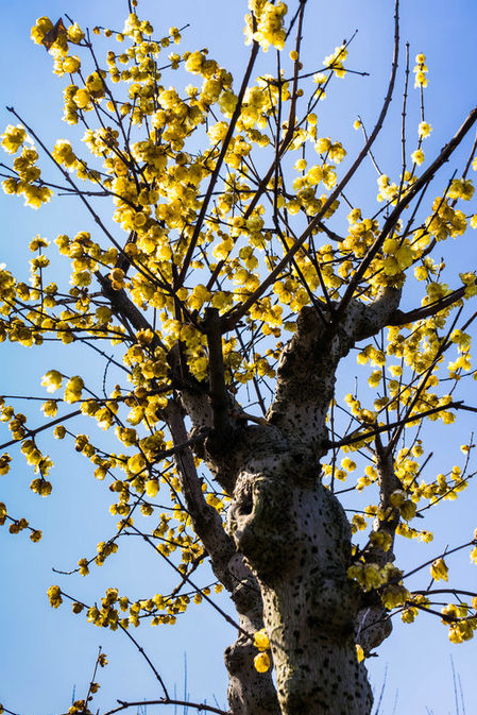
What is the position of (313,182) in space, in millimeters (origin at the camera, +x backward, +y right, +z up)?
(-3254, 415, 962)

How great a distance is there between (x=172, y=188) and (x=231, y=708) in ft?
9.54

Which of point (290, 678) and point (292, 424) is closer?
point (290, 678)

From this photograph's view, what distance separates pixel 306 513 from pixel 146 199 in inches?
64.1

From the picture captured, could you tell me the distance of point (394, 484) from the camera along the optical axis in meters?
4.56

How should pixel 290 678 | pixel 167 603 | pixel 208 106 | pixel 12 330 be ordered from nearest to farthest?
pixel 290 678, pixel 208 106, pixel 12 330, pixel 167 603

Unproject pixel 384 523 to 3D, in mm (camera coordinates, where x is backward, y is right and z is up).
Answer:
(-2920, 721, -821)

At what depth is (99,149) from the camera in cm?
344

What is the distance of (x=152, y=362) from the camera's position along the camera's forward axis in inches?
120

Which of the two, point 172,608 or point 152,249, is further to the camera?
point 172,608

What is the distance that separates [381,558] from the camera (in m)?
3.89

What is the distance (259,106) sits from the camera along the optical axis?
268cm

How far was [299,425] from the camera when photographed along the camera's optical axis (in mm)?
3178

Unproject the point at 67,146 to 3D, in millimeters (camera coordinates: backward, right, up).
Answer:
(-3012, -860, 1064)

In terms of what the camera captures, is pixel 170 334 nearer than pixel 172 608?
Yes

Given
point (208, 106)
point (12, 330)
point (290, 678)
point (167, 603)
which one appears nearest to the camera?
point (290, 678)

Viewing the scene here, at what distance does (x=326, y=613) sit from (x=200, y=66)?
239cm

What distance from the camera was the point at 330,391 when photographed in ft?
10.9

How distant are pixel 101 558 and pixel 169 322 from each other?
1.57 m

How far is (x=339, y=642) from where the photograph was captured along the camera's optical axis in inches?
87.2

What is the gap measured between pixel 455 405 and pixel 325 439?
857 millimetres

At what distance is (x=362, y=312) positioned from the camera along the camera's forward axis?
365cm

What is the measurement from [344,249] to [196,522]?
193 cm
